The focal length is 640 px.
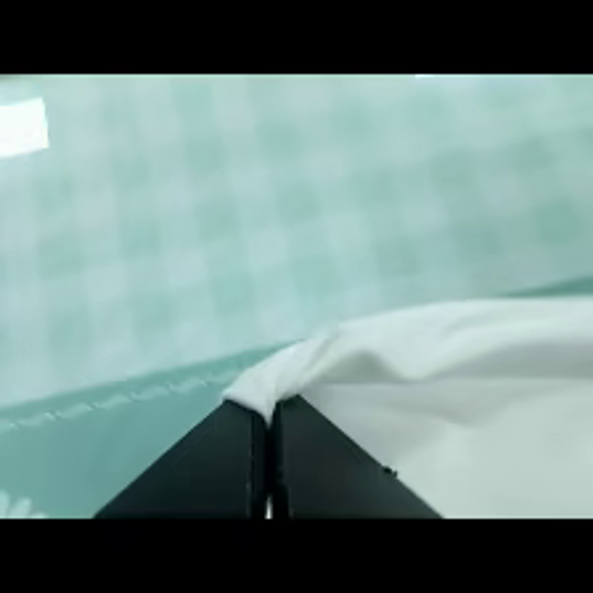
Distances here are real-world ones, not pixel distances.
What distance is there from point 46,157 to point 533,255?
0.49 meters

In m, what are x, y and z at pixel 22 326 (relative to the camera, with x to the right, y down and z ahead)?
(-0.239, 0.019, 0.600)

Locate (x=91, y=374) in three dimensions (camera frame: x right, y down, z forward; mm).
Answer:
(-169, 62, 583)

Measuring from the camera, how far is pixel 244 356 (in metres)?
0.57

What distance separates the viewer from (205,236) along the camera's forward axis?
2.012 ft

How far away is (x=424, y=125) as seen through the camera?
63.7 cm

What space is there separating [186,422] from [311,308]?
151 millimetres

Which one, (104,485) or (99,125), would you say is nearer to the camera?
(104,485)

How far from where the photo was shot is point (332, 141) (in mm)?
638

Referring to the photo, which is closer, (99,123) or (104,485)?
(104,485)

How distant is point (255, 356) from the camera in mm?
575

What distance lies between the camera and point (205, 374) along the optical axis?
0.57m

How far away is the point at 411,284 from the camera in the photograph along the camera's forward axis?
1.911 ft

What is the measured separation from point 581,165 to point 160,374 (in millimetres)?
444

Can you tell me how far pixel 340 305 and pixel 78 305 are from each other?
0.25m

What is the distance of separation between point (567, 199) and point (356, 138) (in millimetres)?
210

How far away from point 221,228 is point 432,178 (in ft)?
0.69

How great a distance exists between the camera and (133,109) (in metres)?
0.67

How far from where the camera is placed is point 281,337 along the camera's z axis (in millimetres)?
576

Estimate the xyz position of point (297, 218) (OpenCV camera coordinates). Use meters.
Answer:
(0.021, -0.085, 0.613)
